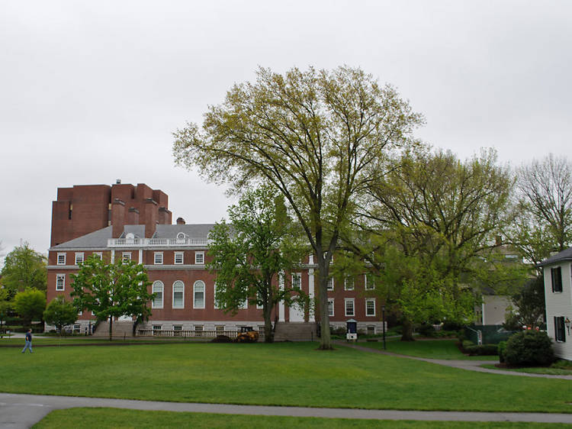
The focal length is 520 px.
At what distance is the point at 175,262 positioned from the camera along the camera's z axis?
2468 inches

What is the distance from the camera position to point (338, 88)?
35719 millimetres

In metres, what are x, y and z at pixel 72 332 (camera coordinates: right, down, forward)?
(-25.34, 14.01, 61.25)

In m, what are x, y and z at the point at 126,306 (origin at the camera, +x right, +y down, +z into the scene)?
(-14.57, 8.38, 47.00)

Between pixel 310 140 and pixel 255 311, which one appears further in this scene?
pixel 255 311

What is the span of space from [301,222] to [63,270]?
130 feet

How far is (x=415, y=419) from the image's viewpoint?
520 inches

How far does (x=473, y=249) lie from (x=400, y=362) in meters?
15.4

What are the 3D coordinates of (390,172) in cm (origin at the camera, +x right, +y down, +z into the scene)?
(783, -316, 3850)

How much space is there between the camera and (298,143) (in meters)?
37.6

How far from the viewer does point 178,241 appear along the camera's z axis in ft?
206

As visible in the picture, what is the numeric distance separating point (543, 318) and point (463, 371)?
2285cm

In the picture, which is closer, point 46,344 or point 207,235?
point 46,344

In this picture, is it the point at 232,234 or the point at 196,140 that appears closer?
the point at 196,140

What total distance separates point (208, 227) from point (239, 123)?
33.0 meters

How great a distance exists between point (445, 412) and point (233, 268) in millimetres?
33181

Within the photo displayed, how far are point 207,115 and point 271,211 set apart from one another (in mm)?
13049

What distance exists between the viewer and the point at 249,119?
1407 inches

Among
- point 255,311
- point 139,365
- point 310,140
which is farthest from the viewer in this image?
point 255,311

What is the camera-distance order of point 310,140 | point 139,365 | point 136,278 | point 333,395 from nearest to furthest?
point 333,395 < point 139,365 < point 310,140 < point 136,278

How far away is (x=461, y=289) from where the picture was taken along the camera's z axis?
41.7m

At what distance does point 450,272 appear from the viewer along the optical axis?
40219 millimetres

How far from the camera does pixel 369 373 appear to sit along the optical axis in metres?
23.1
